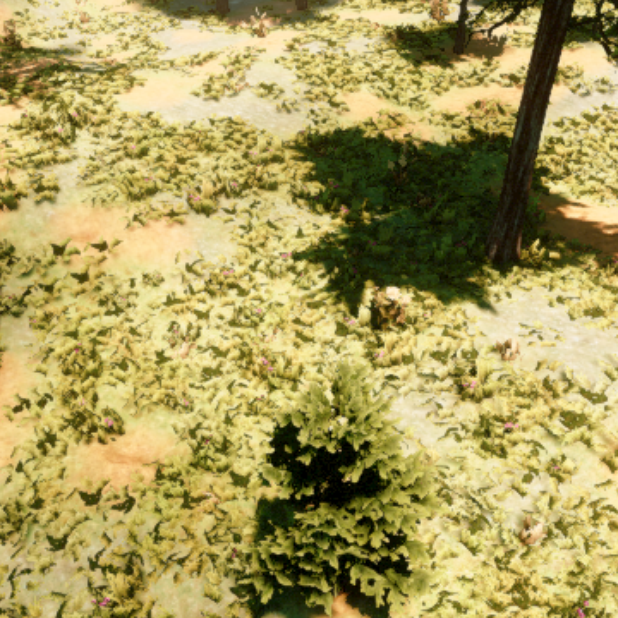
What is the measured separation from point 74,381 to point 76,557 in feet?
10.8

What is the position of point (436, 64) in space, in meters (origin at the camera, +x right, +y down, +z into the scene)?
(3.70, -7.04, 18.20)

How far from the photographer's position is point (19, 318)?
9.95 m

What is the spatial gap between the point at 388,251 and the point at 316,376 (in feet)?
11.2

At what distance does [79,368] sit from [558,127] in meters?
13.9

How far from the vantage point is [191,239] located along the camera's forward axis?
11.4 metres

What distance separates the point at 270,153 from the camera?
13.7 metres

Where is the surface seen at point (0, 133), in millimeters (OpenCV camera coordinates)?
(-7049, -3894, 12930)

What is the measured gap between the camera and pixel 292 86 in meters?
16.2

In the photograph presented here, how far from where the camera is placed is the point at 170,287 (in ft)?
35.2

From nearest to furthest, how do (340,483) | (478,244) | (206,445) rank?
(340,483), (206,445), (478,244)

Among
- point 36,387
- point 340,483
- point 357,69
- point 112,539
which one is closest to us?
point 340,483

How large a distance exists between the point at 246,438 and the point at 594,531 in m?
4.84

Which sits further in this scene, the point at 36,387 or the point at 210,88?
the point at 210,88

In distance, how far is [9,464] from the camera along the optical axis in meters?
7.88

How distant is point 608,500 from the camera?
704cm

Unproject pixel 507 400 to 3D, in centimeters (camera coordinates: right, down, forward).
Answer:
(296, 143, 836)

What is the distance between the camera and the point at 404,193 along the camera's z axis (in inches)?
522

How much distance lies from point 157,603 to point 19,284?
22.7 ft

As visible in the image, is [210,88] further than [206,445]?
Yes

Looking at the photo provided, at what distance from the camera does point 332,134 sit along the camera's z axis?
1502cm

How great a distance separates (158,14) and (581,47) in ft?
49.0
